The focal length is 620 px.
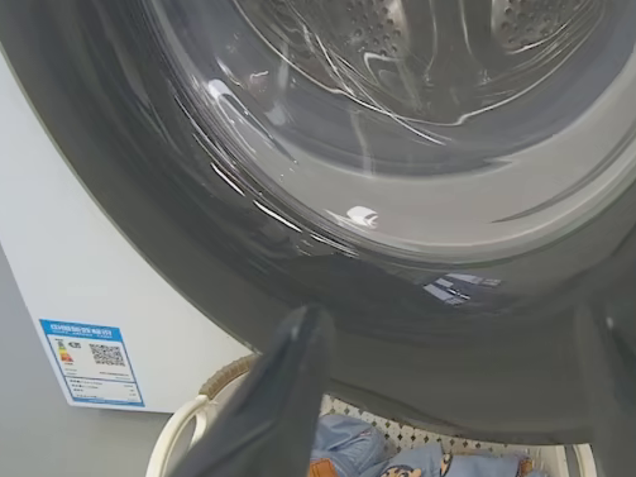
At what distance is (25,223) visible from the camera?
498mm

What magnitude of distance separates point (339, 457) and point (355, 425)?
29 millimetres

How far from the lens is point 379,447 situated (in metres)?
0.53

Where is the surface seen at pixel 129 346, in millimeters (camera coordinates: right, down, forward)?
(-148, 87, 559)

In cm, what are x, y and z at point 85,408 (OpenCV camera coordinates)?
(-20.7, 15.5, 64.2)

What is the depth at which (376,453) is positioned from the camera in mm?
520

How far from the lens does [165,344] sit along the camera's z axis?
553mm

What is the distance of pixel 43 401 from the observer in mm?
649

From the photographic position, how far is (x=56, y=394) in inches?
25.78

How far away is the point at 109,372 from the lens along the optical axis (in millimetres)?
582

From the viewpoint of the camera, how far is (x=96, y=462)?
594 mm

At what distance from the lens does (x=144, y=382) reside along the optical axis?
0.58 metres

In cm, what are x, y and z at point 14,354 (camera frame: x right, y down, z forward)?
(-29.0, 11.3, 69.7)
